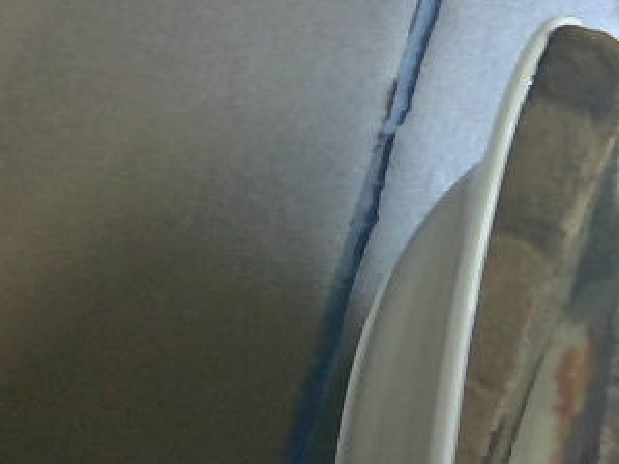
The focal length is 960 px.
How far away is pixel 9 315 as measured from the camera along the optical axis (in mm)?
163

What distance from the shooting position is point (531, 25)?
0.288m

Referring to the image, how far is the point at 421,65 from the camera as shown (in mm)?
245

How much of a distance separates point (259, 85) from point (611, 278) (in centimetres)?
8.2

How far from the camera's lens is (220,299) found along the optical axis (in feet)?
0.658

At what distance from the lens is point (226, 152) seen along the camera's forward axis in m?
0.196

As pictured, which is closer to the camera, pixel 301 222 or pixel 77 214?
pixel 77 214

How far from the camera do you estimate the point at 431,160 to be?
25.5 cm

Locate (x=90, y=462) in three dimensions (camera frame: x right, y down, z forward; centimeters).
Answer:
(-4.0, 4.2, 18.0)

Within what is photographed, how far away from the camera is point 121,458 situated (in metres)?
0.186

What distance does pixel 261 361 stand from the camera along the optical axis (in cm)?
21.2

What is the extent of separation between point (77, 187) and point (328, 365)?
8.5cm

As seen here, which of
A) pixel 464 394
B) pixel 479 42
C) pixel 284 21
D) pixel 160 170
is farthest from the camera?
pixel 479 42

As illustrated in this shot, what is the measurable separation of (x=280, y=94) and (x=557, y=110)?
6.4 centimetres

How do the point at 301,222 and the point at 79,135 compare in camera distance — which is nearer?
the point at 79,135

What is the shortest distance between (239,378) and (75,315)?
0.152 ft

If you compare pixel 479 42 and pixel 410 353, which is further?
pixel 479 42

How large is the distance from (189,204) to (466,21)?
109 mm

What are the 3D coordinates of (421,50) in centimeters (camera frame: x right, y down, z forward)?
(2.9, -4.7, 24.5)

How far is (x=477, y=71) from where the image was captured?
26.8 cm

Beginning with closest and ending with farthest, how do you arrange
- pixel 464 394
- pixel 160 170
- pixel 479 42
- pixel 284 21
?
pixel 464 394 < pixel 160 170 < pixel 284 21 < pixel 479 42

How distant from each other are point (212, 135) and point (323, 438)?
8.2 centimetres

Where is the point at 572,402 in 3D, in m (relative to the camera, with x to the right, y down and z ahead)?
(0.044, 0.028, 0.161)
